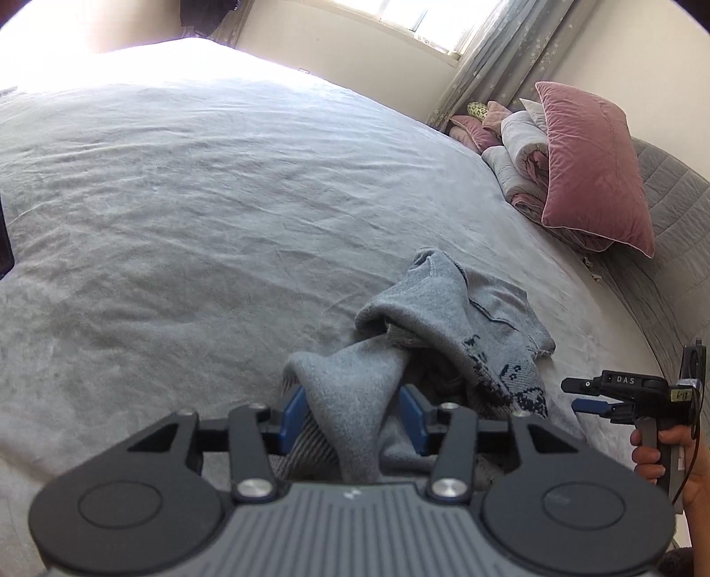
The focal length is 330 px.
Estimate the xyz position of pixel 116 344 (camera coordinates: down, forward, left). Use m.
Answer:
(0.020, 0.181, 0.158)

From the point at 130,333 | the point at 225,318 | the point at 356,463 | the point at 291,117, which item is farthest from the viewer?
the point at 291,117

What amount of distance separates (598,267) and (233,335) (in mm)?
1227

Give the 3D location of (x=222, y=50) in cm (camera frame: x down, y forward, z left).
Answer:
(-106.3, 95.1, 52.2)

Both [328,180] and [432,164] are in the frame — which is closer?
[328,180]

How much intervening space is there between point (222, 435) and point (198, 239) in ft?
0.774

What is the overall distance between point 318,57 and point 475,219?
2046 mm

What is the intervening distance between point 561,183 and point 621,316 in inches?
16.89

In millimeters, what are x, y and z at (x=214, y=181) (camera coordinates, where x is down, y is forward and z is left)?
(-157, 348, 163)

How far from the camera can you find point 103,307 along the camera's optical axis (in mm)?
190

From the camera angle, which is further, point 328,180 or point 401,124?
point 401,124

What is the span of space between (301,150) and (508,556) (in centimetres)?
56.7

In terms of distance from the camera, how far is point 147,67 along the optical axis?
1.918ft

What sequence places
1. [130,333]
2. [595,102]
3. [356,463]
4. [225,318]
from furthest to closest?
[595,102] > [225,318] > [130,333] > [356,463]

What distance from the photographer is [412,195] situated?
57.3 cm

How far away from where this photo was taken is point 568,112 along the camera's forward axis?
765mm

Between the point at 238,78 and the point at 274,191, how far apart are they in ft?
2.196

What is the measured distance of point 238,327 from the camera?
23.7 cm

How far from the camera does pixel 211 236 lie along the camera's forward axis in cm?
28.6

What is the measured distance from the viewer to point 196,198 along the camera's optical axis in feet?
1.018

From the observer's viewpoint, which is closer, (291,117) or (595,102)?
(291,117)

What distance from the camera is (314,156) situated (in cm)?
50.4

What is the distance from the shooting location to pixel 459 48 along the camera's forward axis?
175.8cm
